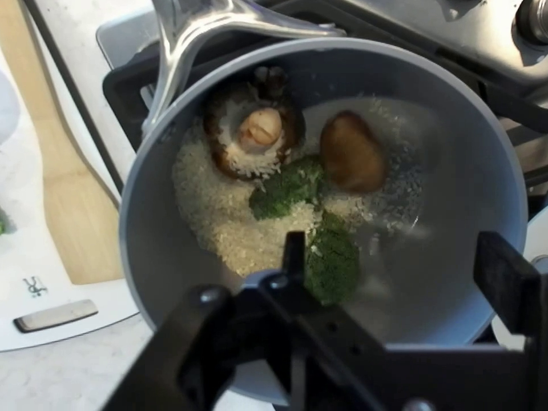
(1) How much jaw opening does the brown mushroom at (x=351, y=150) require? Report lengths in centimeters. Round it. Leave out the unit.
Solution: 4
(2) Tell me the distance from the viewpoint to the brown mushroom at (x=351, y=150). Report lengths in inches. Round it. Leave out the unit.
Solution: 11
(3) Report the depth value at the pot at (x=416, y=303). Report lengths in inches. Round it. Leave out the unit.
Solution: 11
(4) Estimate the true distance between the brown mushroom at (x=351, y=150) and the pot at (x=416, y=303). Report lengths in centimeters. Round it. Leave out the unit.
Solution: 12
